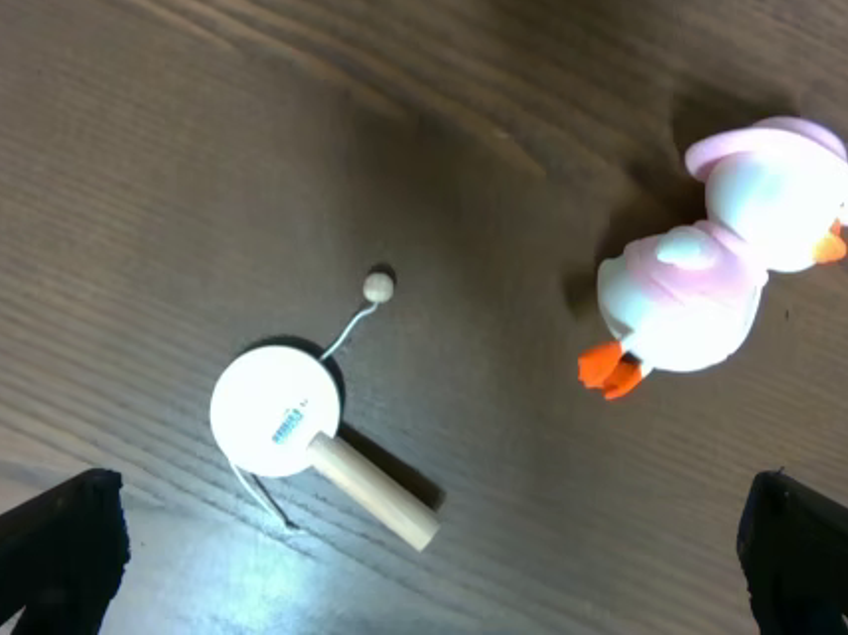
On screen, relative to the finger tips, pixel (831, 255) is higher.
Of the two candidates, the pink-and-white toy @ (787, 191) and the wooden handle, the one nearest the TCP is the wooden handle.
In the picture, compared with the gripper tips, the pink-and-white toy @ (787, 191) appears higher.
